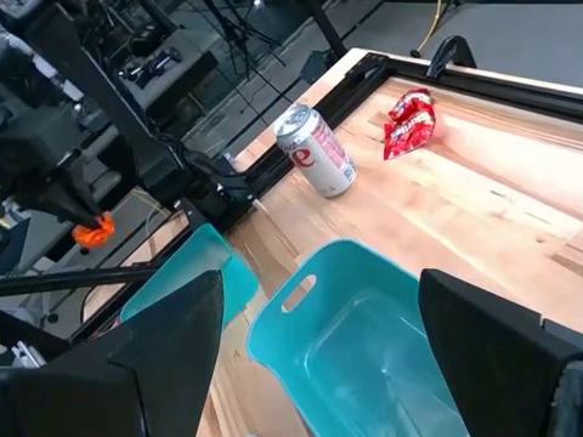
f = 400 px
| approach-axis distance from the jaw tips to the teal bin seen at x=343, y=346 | 232 mm |
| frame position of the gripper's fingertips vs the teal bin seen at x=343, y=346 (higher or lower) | Higher |
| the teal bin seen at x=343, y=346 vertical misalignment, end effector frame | Down: 206 mm |
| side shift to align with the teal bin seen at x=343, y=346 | Right: 44 mm |
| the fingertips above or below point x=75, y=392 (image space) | Above |
